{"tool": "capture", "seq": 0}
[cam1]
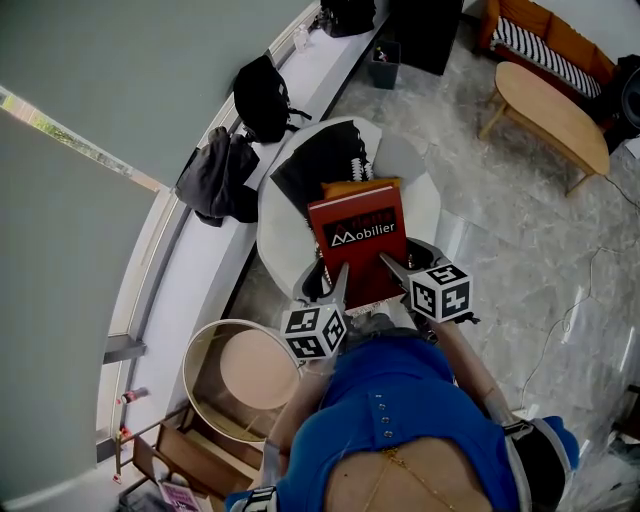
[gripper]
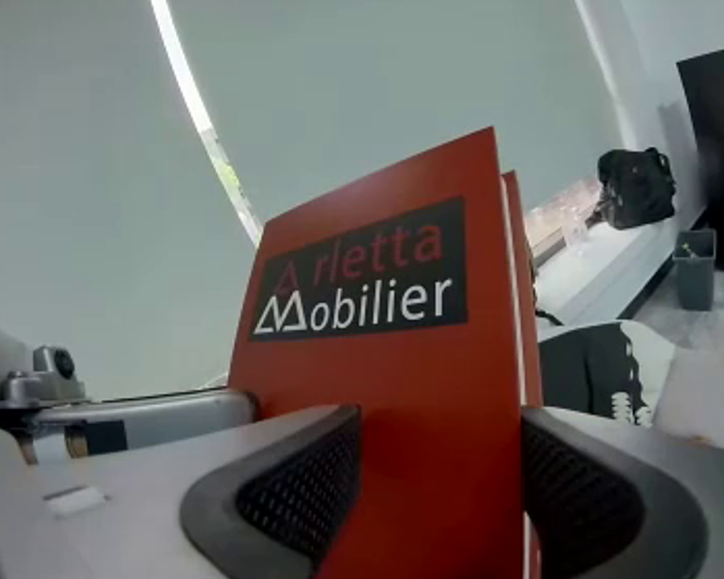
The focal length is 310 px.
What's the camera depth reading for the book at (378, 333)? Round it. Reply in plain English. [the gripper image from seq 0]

The camera is separated from the book at (378, 333) by 0.12 m.

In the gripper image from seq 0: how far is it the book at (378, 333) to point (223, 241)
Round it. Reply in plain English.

The actual distance between the book at (378, 333) and point (223, 241) is close to 0.86 m.

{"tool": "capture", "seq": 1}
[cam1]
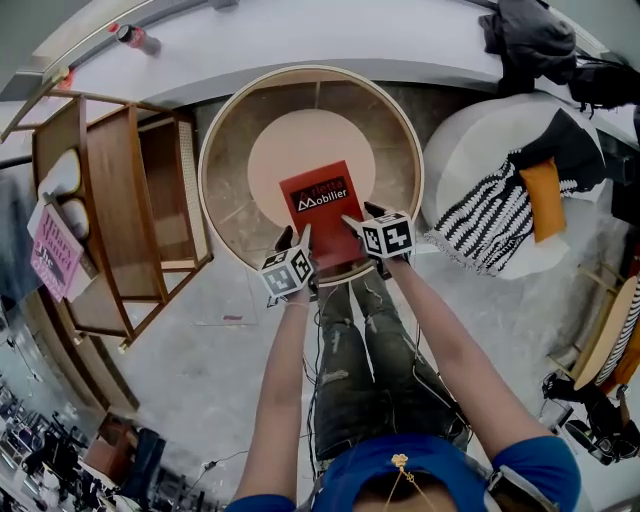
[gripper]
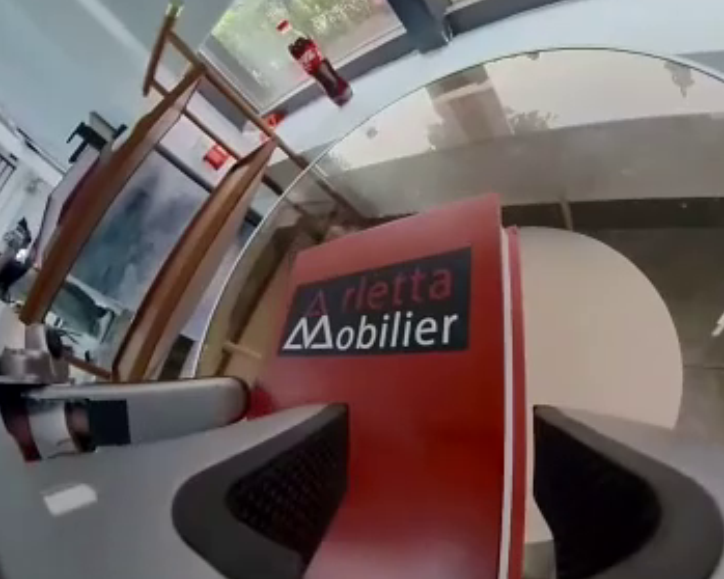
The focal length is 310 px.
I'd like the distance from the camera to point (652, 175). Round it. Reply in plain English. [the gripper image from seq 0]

Point (652, 175) appears at a camera distance of 1.00 m.

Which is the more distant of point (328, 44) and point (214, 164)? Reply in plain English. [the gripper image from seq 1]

Looking at point (328, 44) and point (214, 164), the one further back is point (214, 164).

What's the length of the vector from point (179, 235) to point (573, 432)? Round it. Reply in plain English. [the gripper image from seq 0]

Measured point to point, point (179, 235) and point (573, 432) are 0.96 m apart.

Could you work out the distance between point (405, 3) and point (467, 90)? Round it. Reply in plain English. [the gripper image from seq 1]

The actual distance between point (405, 3) and point (467, 90) is close to 0.37 m.

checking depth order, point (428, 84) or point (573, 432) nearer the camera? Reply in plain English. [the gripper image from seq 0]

From the camera's viewpoint, the closer of point (428, 84) and point (573, 432) is point (573, 432).

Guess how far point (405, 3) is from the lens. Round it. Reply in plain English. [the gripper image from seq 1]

In camera coordinates, point (405, 3) has a depth of 0.48 m.

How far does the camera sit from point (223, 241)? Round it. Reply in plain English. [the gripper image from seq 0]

The distance from the camera to point (223, 241) comes out to 0.87 m.

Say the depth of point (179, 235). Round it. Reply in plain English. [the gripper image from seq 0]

Point (179, 235) lies at roughly 0.83 m from the camera.

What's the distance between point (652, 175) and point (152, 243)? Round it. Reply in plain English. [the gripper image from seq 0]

In the real scene, point (652, 175) and point (152, 243) are separated by 1.95 m, point to point.

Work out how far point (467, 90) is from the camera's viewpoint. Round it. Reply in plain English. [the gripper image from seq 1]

From the look of it, point (467, 90) is 0.32 m from the camera.

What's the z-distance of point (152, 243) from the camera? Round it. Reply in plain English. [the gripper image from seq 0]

The distance between the lens and point (152, 243) is 0.82 m.

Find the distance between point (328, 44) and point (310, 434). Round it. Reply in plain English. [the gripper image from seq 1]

The real-world distance between point (328, 44) and point (310, 434) is approximately 1.06 m.

